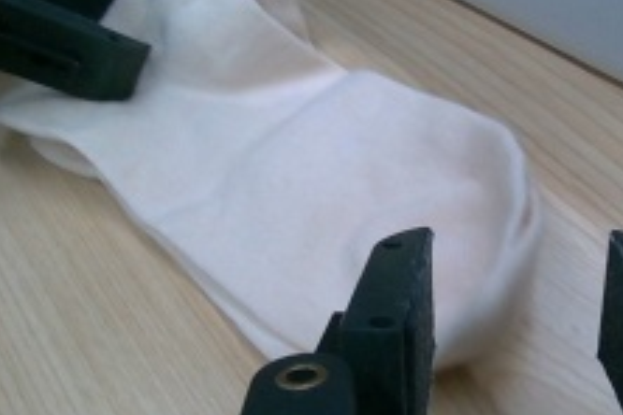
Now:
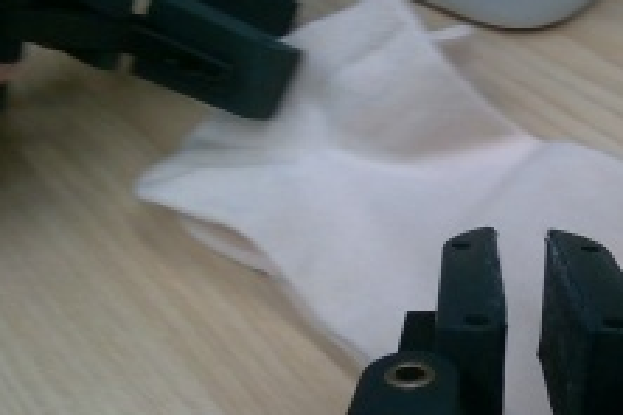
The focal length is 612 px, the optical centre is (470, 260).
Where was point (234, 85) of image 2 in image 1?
moved
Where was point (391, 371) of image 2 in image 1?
on the gripper
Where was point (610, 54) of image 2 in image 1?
out of view
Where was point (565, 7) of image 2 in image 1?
out of view
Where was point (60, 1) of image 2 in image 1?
moved
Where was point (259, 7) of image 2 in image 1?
moved
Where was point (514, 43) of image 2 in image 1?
out of view
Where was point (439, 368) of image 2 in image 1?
on the gripper
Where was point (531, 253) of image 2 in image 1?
out of view
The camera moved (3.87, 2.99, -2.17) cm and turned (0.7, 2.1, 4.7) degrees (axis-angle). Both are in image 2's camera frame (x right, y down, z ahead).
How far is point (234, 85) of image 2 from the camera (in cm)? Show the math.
Match in image 1: it moved, so can't triangulate
Depth: about 16.6 cm
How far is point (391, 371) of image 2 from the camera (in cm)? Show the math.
Match in image 1: it moves with the camera, so can't triangulate
Depth: about 7.0 cm
